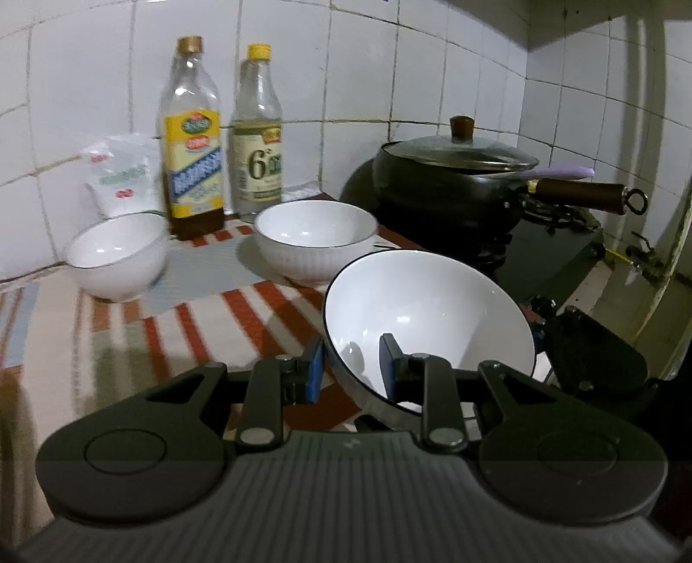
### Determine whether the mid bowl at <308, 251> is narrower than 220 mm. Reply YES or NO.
YES.

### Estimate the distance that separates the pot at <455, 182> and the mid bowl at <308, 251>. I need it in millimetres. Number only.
237

